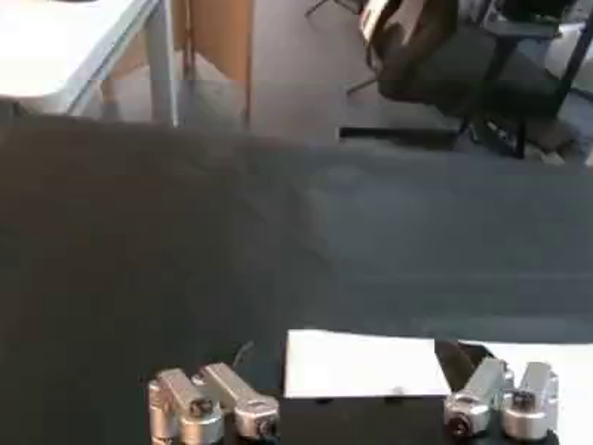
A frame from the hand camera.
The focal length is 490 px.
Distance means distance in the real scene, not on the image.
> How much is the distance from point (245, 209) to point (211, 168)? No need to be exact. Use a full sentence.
Point (245, 209) and point (211, 168) sit about 0.05 meters from each other.
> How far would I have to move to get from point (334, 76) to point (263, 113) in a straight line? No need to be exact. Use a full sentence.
From point (334, 76) to point (263, 113) it is 0.56 meters.
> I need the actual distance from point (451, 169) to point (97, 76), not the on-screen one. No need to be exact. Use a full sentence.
Measured in 3D, the distance from point (451, 169) to point (97, 76) is 0.36 meters.
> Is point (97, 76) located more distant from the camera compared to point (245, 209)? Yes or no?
Yes.
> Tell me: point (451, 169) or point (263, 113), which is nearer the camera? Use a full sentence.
Of point (451, 169) and point (263, 113), the one in front from the camera's view is point (451, 169).
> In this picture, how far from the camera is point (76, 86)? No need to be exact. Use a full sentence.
The depth at point (76, 86) is 0.46 meters.
